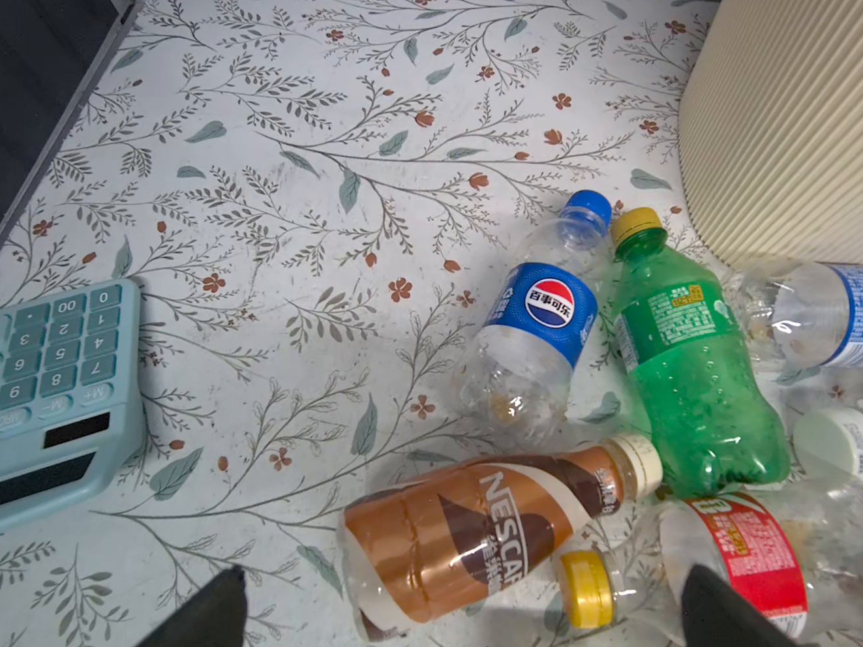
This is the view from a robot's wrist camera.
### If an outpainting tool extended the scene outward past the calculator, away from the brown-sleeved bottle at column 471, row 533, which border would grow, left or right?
left

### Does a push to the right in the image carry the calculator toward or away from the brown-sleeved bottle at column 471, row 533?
toward

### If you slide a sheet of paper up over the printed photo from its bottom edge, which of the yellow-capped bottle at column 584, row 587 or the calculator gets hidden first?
the yellow-capped bottle

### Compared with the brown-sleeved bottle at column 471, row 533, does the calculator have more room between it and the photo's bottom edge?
yes

